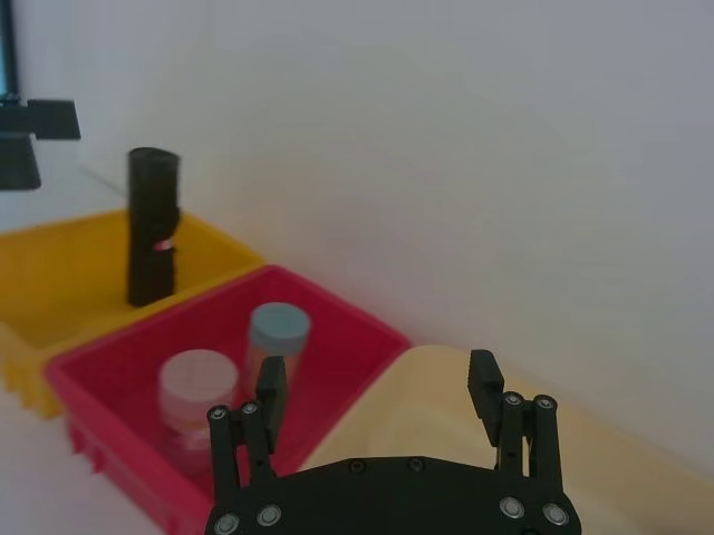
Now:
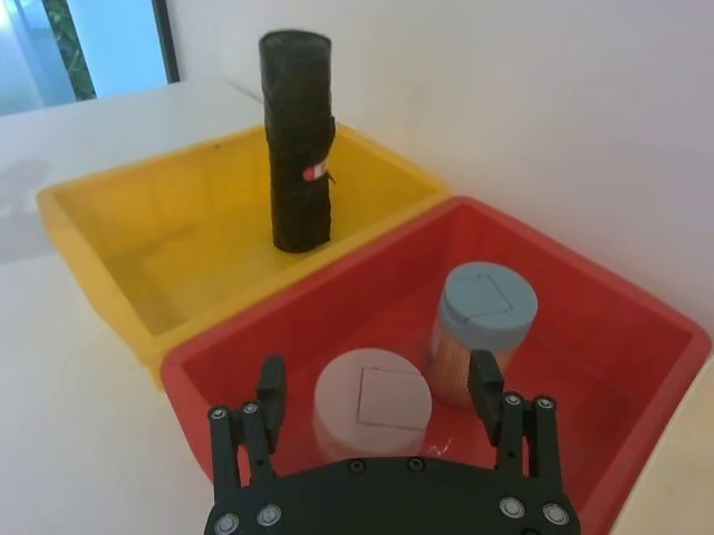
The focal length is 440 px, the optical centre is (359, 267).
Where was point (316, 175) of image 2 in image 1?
[164, 247]
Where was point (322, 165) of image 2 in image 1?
[170, 241]
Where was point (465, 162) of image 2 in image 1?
[279, 242]
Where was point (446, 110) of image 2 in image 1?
[265, 207]
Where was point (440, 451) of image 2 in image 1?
hidden
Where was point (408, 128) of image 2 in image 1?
[238, 217]
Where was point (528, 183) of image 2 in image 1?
[319, 257]
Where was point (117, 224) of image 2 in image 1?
out of view
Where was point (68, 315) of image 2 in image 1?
out of view
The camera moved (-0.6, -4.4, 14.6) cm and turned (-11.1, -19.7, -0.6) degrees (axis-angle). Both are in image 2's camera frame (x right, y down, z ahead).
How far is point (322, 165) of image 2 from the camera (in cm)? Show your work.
Match in image 1: (170, 241)
Lens distortion: small
With the camera's turn undone = (170, 241) rotated by (11.1, 19.7, 0.6) degrees = (330, 157)
Parallax in x = 330 - 322 = 8 px, too small to triangulate
Estimated depth ≈ 32.1 cm
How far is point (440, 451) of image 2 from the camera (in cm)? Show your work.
Match in image 1: hidden, so can't triangulate
Estimated depth ≈ 25.3 cm
